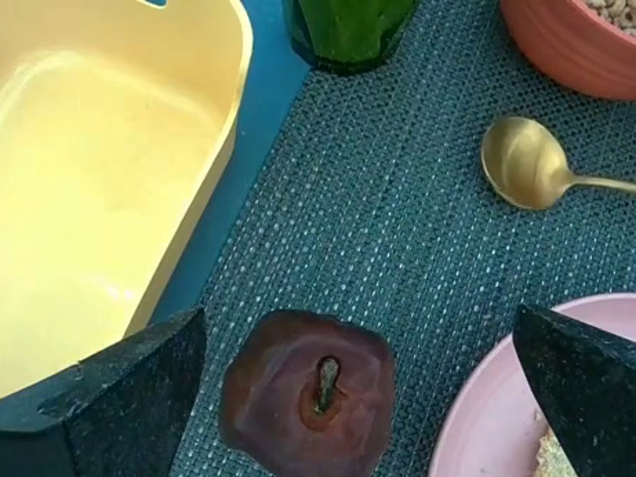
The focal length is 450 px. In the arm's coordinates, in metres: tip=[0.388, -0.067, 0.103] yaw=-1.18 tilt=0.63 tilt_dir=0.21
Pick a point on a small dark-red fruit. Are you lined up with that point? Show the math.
Small dark-red fruit: pixel (311, 397)
Where the gripper would land if it went straight down: (343, 340)
Offset right in the picture ≈ -0.010 m
Offset up in the picture ≈ -0.017 m
Picture right, in the arm's axes = (cos(yaw), sin(yaw)) = (cos(-1.18), sin(-1.18)) = (0.381, -0.925)
Picture up, in the arm's axes = (-sin(yaw), cos(yaw)) = (0.925, 0.381)
Move = offset right · picture right + offset up · picture up = -0.010 · (0.381, -0.925) + (-0.017) · (0.925, 0.381) = (-0.020, 0.003) m
Goal = tip + move = (0.388, -0.067) + (-0.020, 0.003) = (0.368, -0.064) m
Distance to move = √((-0.020)² + 0.003²) = 0.02022 m
Lined up (within 0.02 m)? 0.02022 ≥ 0.02, so no
